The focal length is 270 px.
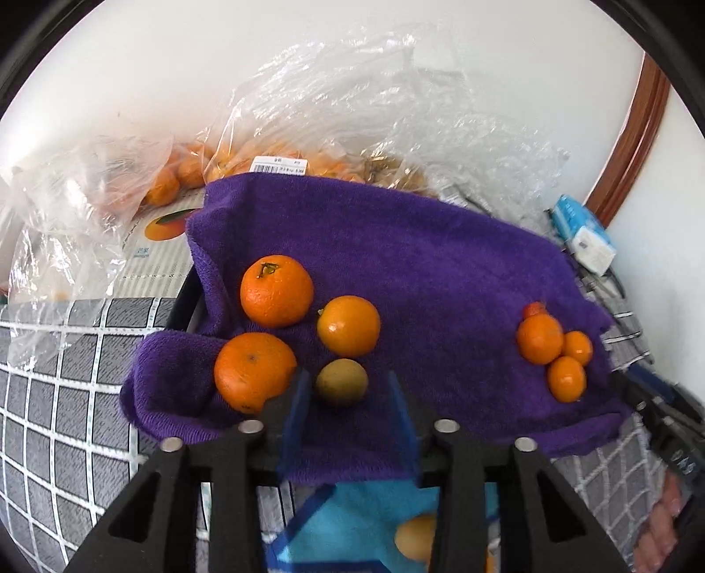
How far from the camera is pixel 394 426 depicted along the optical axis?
0.13 metres

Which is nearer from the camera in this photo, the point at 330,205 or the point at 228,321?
the point at 228,321

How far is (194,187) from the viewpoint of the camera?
0.24 m

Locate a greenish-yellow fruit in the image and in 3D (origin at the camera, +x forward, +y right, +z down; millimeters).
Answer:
[342, 381], at (125, -3, 36)

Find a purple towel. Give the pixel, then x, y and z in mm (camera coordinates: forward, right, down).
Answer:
[419,265], at (213, 57, -33)

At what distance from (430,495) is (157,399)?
14.5 cm

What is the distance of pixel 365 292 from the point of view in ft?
0.61

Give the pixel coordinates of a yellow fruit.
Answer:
(414,538)

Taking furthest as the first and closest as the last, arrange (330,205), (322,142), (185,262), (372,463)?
(322,142)
(330,205)
(185,262)
(372,463)

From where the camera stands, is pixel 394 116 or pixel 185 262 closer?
pixel 185 262

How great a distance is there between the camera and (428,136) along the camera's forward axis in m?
0.25

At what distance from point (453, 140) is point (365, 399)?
28.8cm

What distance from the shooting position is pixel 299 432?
0.08 metres

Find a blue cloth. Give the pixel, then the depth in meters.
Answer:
[353, 520], 0.105 meters

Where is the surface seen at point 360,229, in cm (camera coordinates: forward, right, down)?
(22.1, 1.0, -6.4)

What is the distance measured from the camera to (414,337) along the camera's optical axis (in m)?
0.17

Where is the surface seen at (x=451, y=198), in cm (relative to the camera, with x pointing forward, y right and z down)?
(24.1, 10.2, -10.7)

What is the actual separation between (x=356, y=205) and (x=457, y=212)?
0.306 ft

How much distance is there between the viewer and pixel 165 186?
0.672ft

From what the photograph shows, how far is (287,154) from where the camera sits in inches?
8.98

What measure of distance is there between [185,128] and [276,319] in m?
0.30
